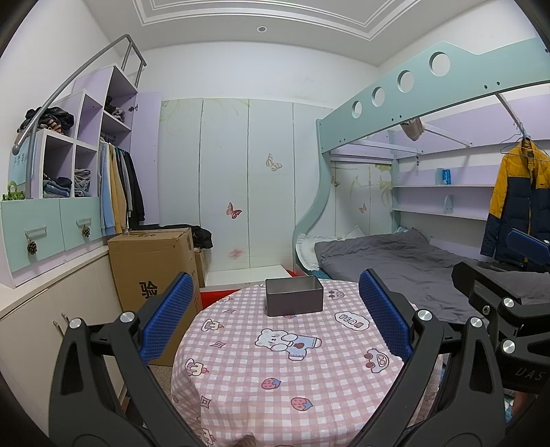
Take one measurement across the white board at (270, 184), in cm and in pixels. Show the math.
Physical size ≈ 37.5 cm
Endpoints: (248, 184), (293, 184)
Size in the image = 293 − 248 = 45 px
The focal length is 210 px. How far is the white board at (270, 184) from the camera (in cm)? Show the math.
Depth = focal length × physical size ÷ size in the image = 210 × 37.5 ÷ 45 = 175.0 cm
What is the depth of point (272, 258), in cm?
178.4
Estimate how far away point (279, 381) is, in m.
0.265
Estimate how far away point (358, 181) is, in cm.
192.4
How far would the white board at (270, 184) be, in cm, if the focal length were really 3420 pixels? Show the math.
Depth = focal length × physical size ÷ size in the image = 3420 × 37.5 ÷ 45 = 2850.0 cm
